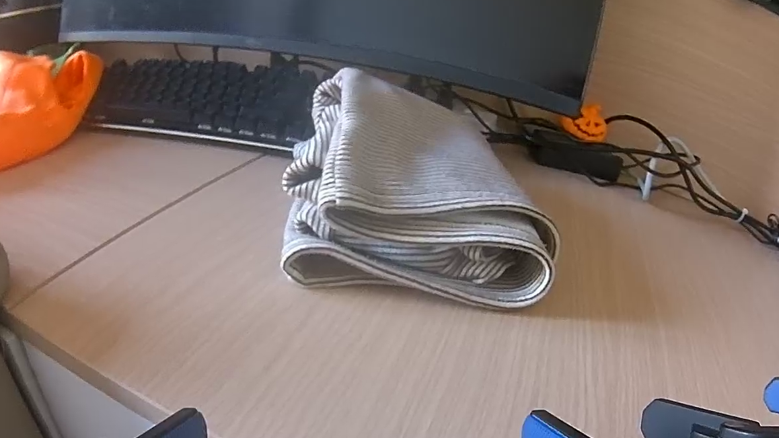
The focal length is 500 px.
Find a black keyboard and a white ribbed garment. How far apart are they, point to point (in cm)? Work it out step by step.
Black keyboard: at (222, 100), depth ~ 48.0 cm
White ribbed garment: at (399, 190), depth ~ 28.5 cm
Offset across the image ~ 22.1 cm
Depth offset = 48.0 - 28.5 = 19.5 cm
Straight-line distance = sqrt(offset across the image**2 + depth offset**2) = sqrt(22.1**2 + 19.5**2) = 29.5 cm
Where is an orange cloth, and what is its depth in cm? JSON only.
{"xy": [24, 112], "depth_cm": 40.4}
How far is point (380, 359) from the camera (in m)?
0.255
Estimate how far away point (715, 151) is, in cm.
51.5
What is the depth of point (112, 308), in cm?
25.7
